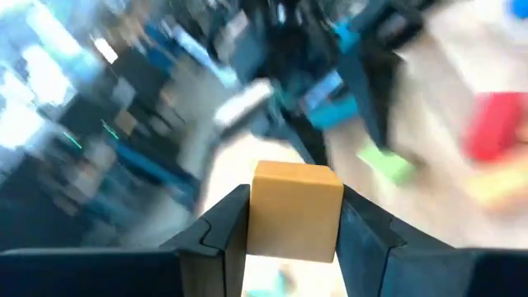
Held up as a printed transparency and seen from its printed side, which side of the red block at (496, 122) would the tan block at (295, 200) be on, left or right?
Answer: Left.
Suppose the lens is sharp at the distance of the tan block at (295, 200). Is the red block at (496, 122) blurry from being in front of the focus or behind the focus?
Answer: Behind the focus.
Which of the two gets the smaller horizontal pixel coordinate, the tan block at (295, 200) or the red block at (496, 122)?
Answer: The tan block.
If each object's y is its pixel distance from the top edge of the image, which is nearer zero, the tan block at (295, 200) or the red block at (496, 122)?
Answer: The red block.
